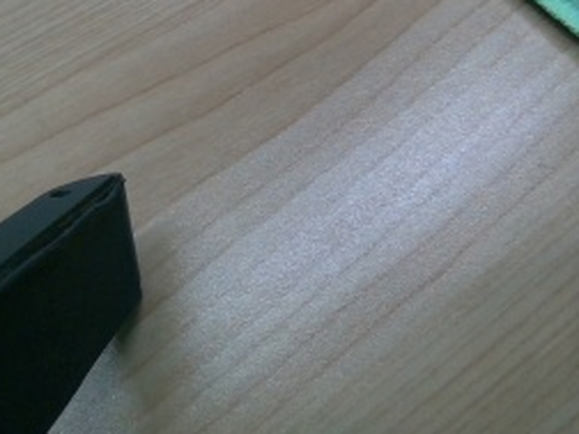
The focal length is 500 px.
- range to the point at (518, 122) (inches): 4.2
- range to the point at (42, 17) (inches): 5.1
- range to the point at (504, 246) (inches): 3.8
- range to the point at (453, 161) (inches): 4.1
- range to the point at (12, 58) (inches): 4.9
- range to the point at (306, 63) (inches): 4.6
